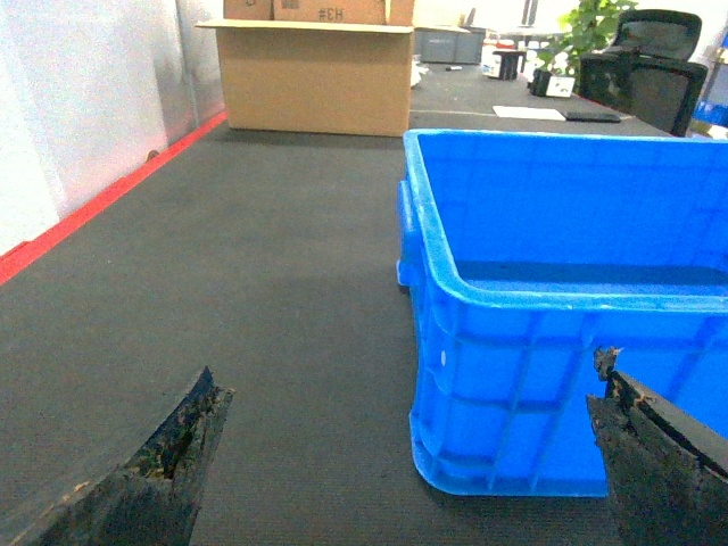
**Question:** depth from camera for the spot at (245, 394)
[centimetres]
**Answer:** 39cm

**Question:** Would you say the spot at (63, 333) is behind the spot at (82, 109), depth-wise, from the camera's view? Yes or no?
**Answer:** no

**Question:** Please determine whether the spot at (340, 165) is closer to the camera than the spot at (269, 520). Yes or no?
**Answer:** no

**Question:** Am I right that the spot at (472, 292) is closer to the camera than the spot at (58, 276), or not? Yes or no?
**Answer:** yes

